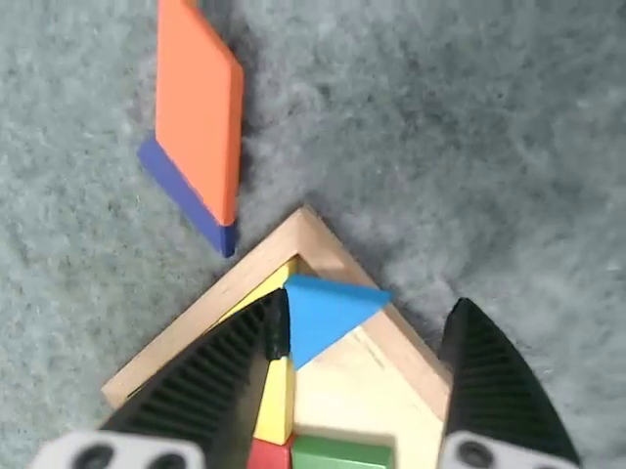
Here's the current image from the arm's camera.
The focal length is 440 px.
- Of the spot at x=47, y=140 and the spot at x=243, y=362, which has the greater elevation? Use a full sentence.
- The one that's higher is the spot at x=243, y=362.
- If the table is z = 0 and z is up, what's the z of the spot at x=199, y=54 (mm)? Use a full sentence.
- Relative to the table, the height of the spot at x=199, y=54 is 18 mm.
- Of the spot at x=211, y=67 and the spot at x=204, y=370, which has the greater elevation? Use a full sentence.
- The one that's higher is the spot at x=204, y=370.
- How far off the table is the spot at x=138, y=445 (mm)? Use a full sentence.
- Relative to the table, the height of the spot at x=138, y=445 is 93 mm.
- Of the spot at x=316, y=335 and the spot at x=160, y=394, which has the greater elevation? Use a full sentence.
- The one that's higher is the spot at x=160, y=394.
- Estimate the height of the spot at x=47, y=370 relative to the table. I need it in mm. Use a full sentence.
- Relative to the table, the height of the spot at x=47, y=370 is 0 mm.
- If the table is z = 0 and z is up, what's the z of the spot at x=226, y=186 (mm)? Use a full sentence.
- Relative to the table, the height of the spot at x=226, y=186 is 16 mm.
